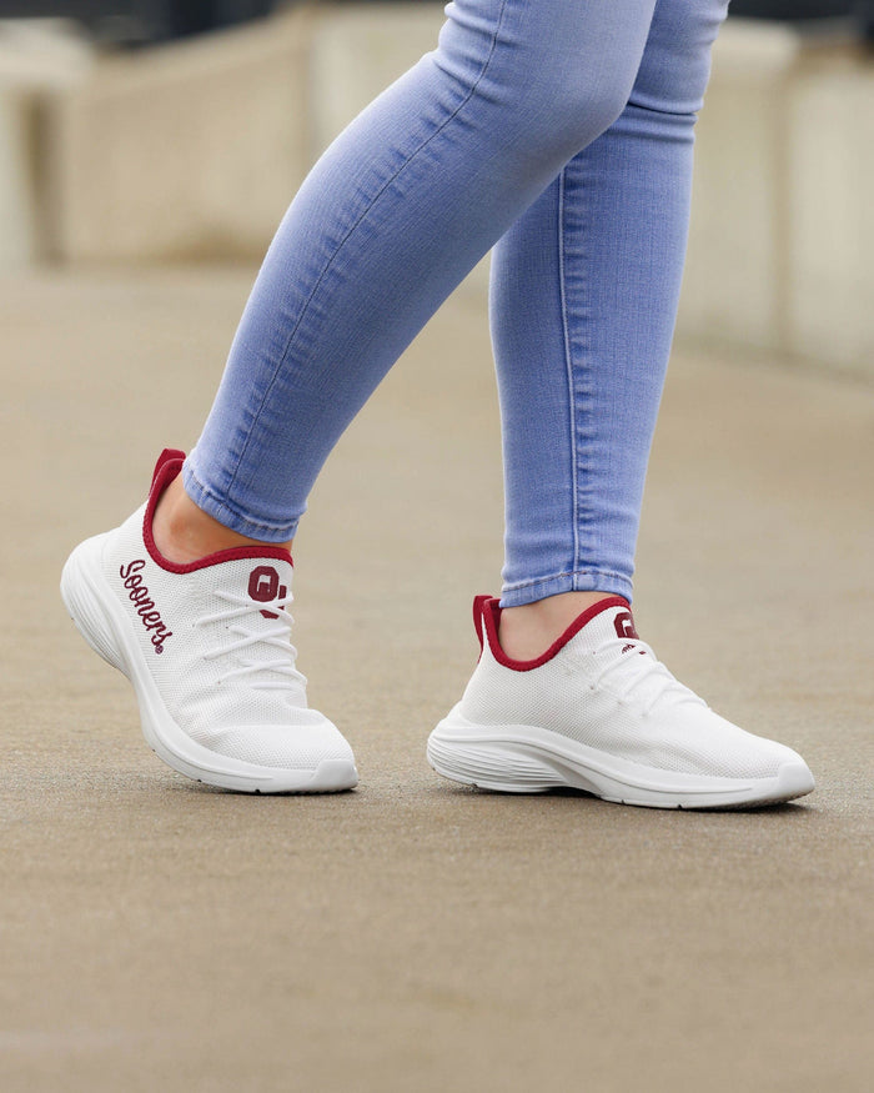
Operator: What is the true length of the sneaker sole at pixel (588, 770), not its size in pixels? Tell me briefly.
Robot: My estimate is 26 centimeters.
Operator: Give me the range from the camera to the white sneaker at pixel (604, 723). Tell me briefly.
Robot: 179 centimeters, roughly.
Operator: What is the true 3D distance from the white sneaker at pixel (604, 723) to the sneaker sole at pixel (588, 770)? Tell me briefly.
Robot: Roughly 3 centimeters in a straight line.
